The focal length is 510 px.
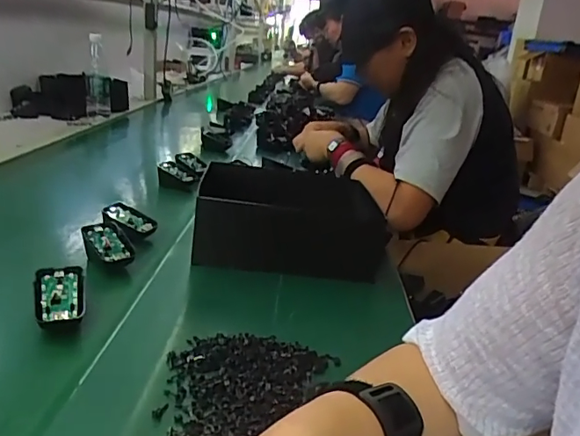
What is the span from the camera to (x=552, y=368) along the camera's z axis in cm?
27.6

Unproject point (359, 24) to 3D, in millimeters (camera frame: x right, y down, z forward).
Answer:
(122, -340, 900)

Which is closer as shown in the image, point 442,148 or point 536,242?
point 536,242

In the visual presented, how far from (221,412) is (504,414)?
0.20m

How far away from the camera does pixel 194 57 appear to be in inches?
94.10

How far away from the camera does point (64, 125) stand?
3.926 feet

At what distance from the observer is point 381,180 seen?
0.89 metres

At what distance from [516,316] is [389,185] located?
2.052ft

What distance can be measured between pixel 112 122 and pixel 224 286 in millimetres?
869

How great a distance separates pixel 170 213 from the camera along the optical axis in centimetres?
91.5

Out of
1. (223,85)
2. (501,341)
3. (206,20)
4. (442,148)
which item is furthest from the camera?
(223,85)

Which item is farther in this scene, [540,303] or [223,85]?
[223,85]

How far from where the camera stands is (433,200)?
2.835 ft

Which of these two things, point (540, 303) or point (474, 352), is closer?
point (540, 303)

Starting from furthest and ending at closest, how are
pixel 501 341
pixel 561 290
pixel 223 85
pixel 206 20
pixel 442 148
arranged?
pixel 223 85 → pixel 206 20 → pixel 442 148 → pixel 501 341 → pixel 561 290

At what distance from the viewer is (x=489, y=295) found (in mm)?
303

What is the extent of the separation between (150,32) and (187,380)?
1.25 meters

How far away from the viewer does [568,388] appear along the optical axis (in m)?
0.24

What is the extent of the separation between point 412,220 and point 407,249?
0.511ft

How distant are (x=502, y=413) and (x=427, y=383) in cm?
4.7

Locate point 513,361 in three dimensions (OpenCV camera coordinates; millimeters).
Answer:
(127, 82, 291)

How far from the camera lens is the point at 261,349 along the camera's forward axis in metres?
0.45

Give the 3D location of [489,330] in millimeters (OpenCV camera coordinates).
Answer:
(116, 65, 299)
